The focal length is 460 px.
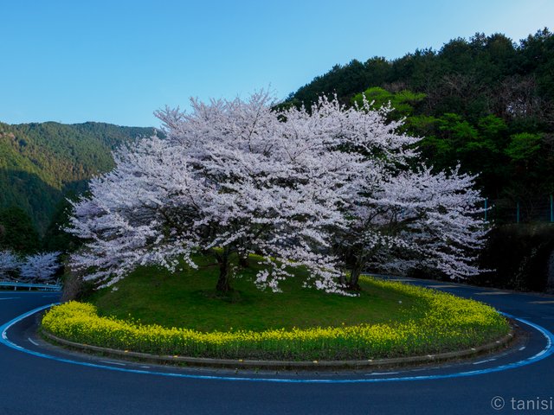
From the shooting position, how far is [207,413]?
699cm

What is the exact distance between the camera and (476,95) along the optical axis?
1934 inches

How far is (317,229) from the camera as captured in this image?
17.2m

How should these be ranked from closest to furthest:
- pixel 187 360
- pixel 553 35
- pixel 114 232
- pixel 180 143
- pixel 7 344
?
pixel 187 360 → pixel 7 344 → pixel 114 232 → pixel 180 143 → pixel 553 35

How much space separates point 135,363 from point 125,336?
1273mm

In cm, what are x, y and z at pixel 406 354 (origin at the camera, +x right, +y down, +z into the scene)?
(311, 355, 1095)

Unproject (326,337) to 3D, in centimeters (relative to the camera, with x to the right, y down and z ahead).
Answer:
(124, 325, 1136)

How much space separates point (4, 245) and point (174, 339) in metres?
62.6

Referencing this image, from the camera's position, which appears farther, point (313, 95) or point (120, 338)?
point (313, 95)

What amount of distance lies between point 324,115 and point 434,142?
2119 cm

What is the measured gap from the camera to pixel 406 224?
64.8ft

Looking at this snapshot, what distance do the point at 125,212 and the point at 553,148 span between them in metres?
29.3

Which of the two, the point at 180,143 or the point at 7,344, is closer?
the point at 7,344

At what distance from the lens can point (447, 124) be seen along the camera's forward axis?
42.2m

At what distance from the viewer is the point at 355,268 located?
64.5 ft

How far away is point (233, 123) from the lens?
57.1 ft

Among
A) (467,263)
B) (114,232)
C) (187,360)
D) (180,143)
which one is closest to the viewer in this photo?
(187,360)

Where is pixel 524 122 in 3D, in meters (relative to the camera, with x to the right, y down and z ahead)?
(19.03, -6.57, 35.09)

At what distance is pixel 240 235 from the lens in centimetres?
1436

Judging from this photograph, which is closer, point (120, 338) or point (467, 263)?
point (120, 338)

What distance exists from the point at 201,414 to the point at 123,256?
9.54 meters

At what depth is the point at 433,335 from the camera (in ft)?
39.5

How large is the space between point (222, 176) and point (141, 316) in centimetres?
590
